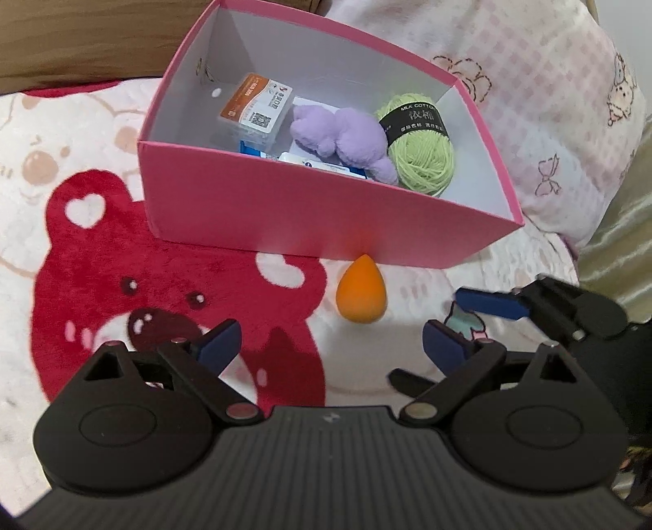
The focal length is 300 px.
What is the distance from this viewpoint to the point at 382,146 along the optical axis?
29.0 cm

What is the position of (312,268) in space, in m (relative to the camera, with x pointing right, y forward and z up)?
(-0.014, 0.248, -0.013)

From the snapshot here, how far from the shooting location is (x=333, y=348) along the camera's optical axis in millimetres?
225

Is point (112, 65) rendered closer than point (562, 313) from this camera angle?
No

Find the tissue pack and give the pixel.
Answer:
(321, 163)

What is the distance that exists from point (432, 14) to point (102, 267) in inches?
16.11

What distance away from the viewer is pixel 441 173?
0.947 ft

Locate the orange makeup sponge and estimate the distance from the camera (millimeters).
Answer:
(361, 291), 223 millimeters

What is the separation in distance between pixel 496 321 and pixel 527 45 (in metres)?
0.359

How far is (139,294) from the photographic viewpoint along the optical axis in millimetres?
177

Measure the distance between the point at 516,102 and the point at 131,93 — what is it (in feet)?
1.551

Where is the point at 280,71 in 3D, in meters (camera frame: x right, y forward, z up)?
(-0.053, 0.284, 0.195)

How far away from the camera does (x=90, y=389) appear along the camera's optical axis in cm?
5.2

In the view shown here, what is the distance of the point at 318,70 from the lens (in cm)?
28.9

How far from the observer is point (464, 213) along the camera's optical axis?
194 mm

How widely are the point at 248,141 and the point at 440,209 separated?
0.167 m

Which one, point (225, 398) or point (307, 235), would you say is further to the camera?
point (307, 235)

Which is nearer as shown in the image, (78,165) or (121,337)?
(121,337)

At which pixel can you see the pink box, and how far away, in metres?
(285, 220), 0.190 metres

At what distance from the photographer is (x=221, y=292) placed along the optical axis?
0.676ft
